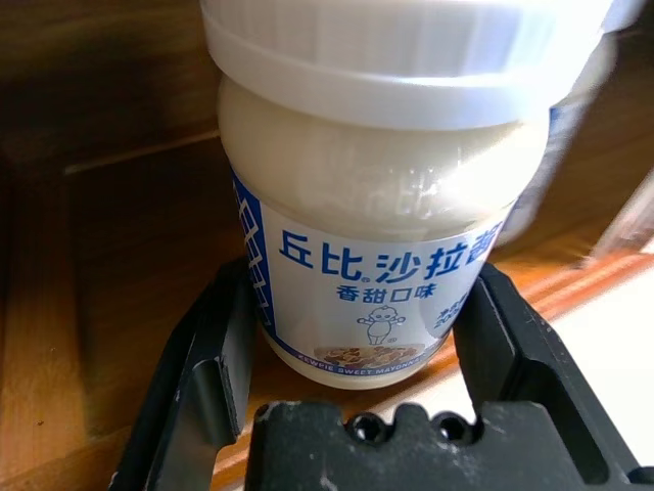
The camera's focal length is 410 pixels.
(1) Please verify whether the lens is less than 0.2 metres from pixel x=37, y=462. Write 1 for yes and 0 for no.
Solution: 1
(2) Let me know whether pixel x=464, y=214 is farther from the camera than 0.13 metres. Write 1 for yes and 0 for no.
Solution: 0
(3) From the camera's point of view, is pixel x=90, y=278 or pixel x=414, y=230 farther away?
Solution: pixel x=90, y=278
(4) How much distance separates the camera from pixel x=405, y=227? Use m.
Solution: 0.060
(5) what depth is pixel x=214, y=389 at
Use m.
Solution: 0.073
